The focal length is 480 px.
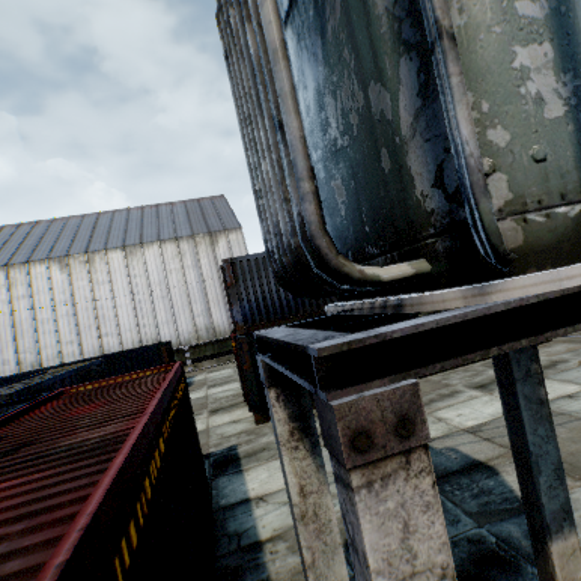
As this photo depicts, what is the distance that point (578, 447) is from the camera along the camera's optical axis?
853 centimetres

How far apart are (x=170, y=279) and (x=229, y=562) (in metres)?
36.4

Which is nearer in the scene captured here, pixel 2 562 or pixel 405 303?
pixel 405 303

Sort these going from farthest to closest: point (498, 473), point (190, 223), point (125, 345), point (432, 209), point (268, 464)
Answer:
point (190, 223) > point (125, 345) > point (268, 464) > point (498, 473) > point (432, 209)

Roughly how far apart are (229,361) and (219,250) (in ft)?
34.3

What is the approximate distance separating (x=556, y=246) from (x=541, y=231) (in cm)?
9

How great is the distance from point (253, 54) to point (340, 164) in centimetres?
94

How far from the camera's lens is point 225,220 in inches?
1853

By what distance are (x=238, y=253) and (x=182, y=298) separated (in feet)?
20.5

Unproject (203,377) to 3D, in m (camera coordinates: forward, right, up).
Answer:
(34.15, -5.79, -5.96)

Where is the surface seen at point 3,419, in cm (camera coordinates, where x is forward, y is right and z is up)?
(789, -429, -195)

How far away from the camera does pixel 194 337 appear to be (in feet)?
136

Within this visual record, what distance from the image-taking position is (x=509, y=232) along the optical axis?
2.02 meters

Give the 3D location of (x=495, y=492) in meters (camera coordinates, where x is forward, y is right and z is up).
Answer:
(7.71, 3.44, -3.38)

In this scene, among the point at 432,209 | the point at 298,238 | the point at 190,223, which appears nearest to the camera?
the point at 432,209

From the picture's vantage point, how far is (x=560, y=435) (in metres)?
9.28

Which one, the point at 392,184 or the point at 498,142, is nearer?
the point at 498,142

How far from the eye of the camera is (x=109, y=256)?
4266cm

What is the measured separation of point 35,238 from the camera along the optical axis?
47.4 metres

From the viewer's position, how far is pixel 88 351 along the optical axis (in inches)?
1587

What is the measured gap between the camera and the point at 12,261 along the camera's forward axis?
4226 centimetres

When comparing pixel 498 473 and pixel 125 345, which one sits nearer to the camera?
pixel 498 473

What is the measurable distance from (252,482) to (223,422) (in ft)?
23.8
